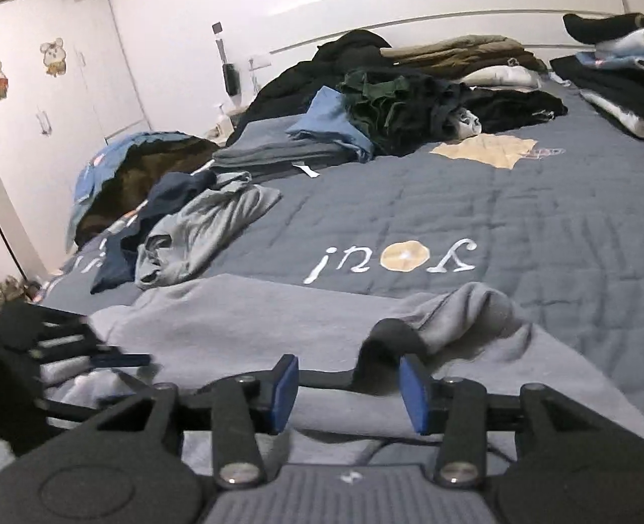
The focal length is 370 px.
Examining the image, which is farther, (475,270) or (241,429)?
(475,270)

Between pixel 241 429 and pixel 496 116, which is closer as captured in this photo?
pixel 241 429

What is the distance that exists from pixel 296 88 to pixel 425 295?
4.342ft

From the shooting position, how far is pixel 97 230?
1.099 metres

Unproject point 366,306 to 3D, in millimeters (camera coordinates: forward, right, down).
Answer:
(327, 39, 39)

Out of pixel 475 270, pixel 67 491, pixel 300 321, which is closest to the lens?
pixel 67 491

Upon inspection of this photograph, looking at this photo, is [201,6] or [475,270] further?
[201,6]

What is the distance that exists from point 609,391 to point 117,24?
3004mm

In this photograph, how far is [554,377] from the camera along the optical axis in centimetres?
22.3

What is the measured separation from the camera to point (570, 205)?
426mm

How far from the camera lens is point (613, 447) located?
4.7cm

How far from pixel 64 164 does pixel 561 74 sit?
2565 millimetres

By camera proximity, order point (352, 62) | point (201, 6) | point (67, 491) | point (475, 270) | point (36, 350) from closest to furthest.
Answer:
point (67, 491)
point (36, 350)
point (475, 270)
point (352, 62)
point (201, 6)

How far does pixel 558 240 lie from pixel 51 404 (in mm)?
522

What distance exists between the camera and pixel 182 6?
1.778m

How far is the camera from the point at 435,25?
1.373 m

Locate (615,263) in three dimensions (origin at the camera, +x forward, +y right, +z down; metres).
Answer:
(0.308, 0.311, 0.000)

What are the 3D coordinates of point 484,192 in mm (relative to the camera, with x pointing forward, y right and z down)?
(521, 245, -107)

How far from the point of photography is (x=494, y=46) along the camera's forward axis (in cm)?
116.9

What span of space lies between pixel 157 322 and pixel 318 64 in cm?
137.8

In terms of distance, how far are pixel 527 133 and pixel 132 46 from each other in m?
2.529

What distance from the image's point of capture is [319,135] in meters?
0.778

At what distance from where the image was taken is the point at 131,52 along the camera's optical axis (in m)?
2.059
